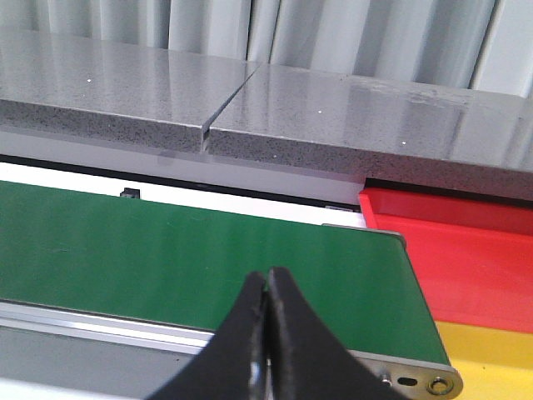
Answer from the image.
the yellow tray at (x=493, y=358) in-plane TCP correction:
right: 0.186m, down: 0.180m
end effector to the yellow tray axial:
0.176m
